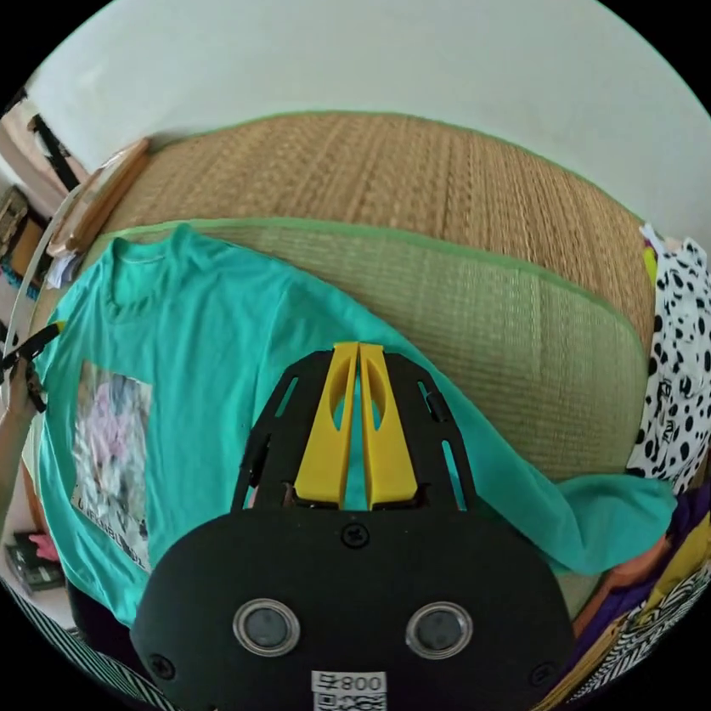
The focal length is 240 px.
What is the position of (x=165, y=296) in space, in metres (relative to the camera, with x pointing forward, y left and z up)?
(0.248, 0.252, 0.077)

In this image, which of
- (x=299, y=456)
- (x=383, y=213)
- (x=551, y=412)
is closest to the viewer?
(x=299, y=456)

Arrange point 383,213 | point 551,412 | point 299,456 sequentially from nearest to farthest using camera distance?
point 299,456 → point 551,412 → point 383,213

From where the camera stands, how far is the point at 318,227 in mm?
253

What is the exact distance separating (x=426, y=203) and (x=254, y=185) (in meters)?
0.253

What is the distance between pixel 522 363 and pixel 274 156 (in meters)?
0.458

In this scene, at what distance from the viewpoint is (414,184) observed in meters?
0.257

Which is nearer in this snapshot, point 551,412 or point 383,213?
point 551,412

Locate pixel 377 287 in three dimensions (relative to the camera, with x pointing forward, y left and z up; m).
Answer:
(0.231, -0.022, 0.068)

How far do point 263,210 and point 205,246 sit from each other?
3.62 inches

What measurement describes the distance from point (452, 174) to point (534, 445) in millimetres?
348

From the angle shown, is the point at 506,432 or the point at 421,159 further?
the point at 421,159

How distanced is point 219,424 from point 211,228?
26.4 centimetres

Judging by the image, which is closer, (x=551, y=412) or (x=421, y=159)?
(x=551, y=412)

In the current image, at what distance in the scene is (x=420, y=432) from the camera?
2.96 inches

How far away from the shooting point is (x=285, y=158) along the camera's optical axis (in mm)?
291

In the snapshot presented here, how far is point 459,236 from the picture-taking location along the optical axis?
0.778 feet

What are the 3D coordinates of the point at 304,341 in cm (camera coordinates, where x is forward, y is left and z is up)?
(21.8, 4.8, 1.3)

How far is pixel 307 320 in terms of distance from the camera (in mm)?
222

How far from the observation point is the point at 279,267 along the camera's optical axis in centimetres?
24.1

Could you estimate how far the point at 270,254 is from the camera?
251 mm

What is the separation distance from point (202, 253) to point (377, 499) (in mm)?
313

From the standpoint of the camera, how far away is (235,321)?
0.233 m
